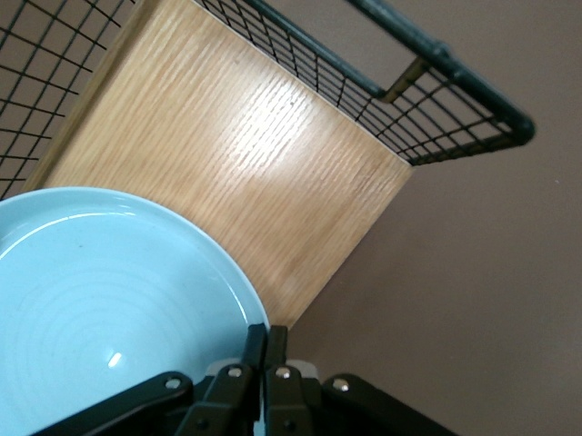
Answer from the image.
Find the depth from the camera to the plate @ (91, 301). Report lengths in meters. 0.178 m
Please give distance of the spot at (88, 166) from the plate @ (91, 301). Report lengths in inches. 2.7 in
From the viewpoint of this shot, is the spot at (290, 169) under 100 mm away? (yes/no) No
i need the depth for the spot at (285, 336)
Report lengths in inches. 5.9 in
